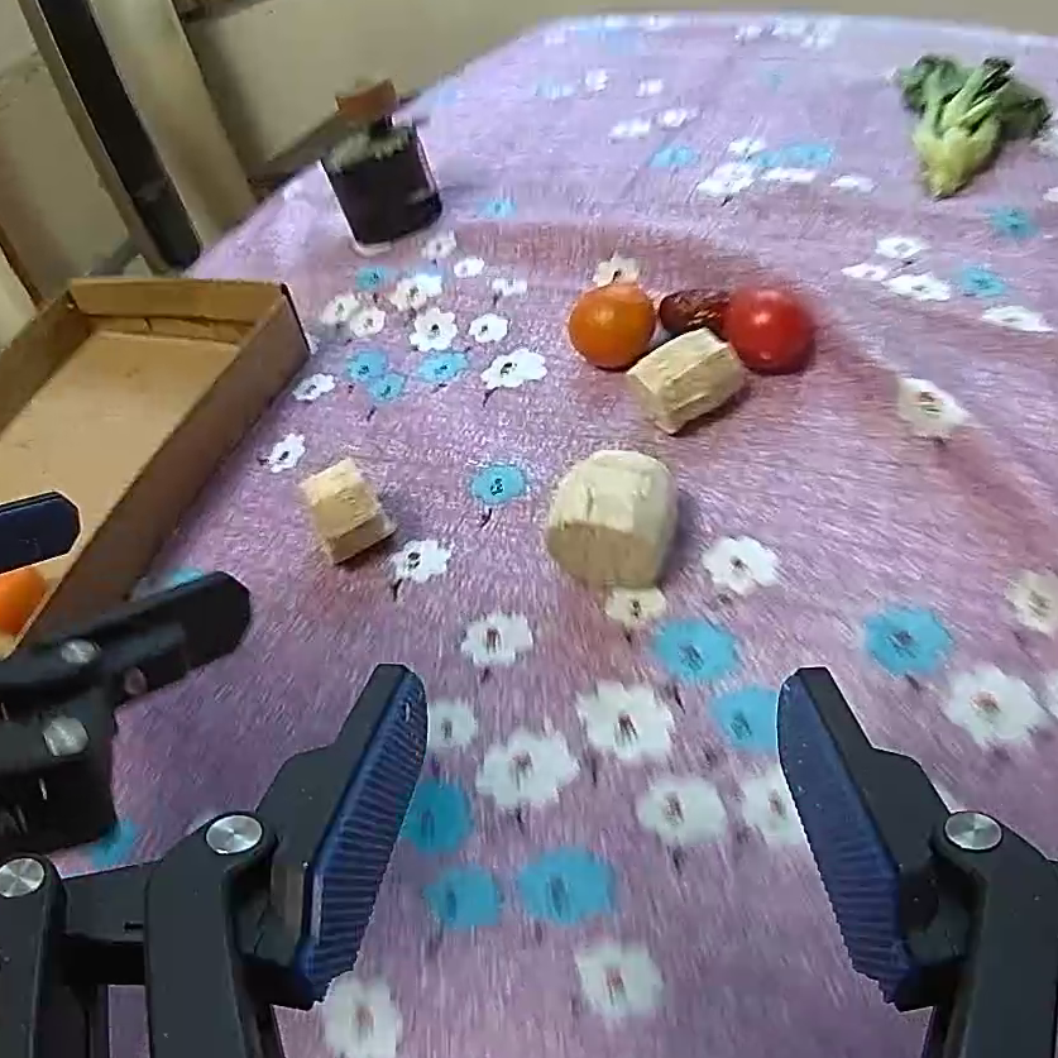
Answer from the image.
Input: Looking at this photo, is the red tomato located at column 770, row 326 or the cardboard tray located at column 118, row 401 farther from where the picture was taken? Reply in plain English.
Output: From the camera's viewpoint, the farther of the red tomato located at column 770, row 326 and the cardboard tray located at column 118, row 401 is the cardboard tray.
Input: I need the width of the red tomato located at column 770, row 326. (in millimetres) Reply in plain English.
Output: A grasp on the red tomato located at column 770, row 326 requires a jaw opening of about 32 millimetres.
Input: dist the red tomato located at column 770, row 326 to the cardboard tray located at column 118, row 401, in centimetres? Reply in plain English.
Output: The segment joining the red tomato located at column 770, row 326 and the cardboard tray located at column 118, row 401 has a length of 32.6 centimetres.
